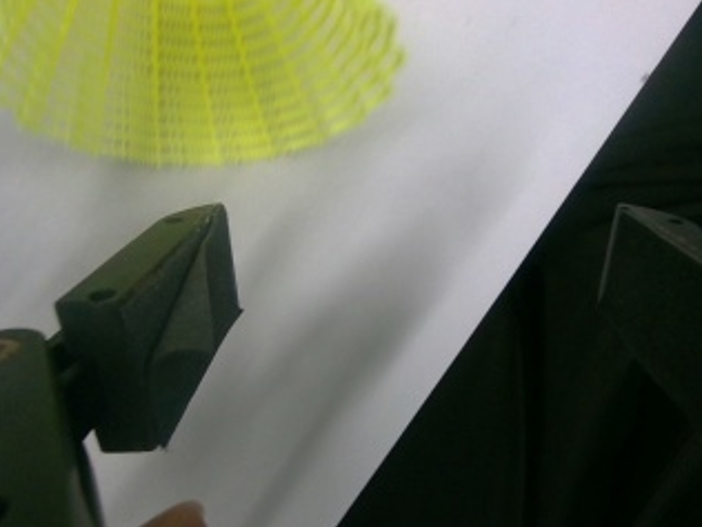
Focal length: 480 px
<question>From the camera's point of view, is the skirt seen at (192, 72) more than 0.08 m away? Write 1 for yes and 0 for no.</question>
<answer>1</answer>
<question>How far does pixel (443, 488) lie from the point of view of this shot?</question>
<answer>0.200 m</answer>
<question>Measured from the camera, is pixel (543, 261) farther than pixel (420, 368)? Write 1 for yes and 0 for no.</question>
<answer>1</answer>
